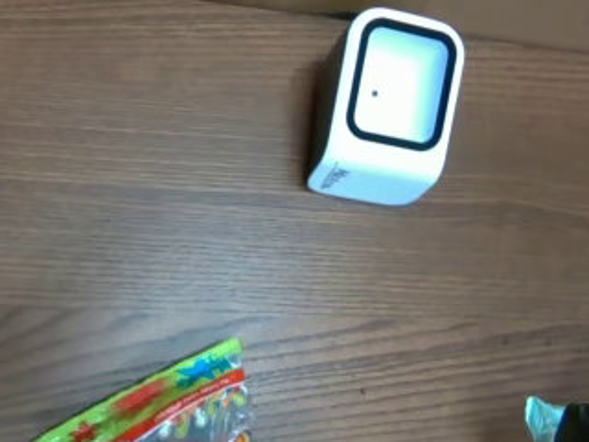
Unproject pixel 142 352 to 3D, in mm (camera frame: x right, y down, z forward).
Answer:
(-105, 90, 402)

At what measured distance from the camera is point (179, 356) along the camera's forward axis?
40.9cm

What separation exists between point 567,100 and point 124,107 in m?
0.40

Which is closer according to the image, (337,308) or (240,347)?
(240,347)

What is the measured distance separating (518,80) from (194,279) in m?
0.35

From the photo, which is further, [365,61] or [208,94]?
[208,94]

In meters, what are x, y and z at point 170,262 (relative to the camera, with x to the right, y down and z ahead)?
(-0.090, 0.030, 0.423)

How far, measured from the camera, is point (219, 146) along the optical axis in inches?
18.00

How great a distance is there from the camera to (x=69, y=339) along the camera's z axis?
1.276 ft

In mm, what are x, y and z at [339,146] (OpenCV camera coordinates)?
(30, -51, 419)

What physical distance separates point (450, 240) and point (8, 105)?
1.167 feet

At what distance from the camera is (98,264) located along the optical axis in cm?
40.7

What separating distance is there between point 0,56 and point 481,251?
0.40 meters

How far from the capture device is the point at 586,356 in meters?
0.51

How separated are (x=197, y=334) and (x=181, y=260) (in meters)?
0.05

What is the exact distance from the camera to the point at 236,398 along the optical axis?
0.38 meters

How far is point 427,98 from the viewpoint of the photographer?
43.5 centimetres

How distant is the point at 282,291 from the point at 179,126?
0.484 ft

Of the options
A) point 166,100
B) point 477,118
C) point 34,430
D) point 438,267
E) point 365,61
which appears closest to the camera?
point 34,430

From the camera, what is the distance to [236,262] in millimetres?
438

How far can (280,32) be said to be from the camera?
1.638 ft

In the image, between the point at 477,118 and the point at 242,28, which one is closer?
the point at 242,28

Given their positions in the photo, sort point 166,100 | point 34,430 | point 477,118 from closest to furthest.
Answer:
point 34,430 < point 166,100 < point 477,118
